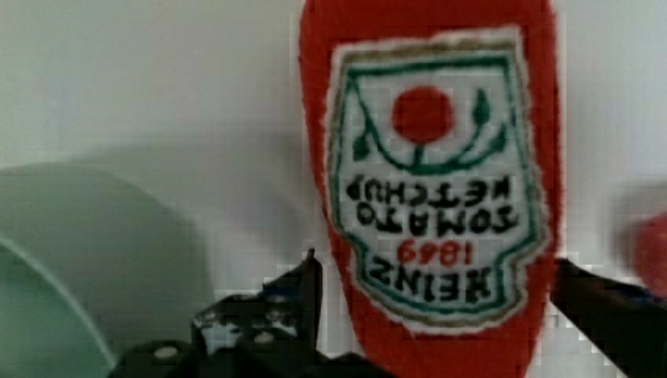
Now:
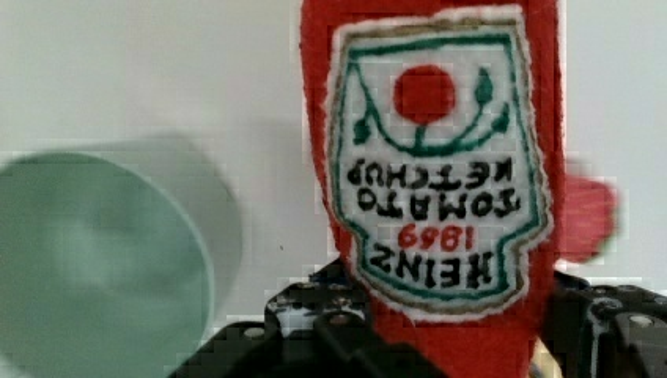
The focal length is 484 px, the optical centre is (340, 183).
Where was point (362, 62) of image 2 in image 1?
moved
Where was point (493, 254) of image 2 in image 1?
moved
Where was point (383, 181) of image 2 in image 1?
moved
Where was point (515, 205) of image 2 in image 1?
moved
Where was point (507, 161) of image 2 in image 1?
moved
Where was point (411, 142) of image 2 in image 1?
moved
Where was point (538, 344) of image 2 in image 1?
moved
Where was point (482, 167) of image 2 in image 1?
moved
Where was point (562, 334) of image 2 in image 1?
on the gripper
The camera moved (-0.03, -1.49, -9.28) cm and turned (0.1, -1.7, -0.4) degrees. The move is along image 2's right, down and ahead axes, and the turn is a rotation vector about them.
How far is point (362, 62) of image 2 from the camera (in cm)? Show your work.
Same point in image 1: it moved, so can't triangulate
Depth by eye ≈ 12.5 cm
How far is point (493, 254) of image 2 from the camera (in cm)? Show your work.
Same point in image 1: it moved, so can't triangulate
Depth by eye ≈ 13.4 cm
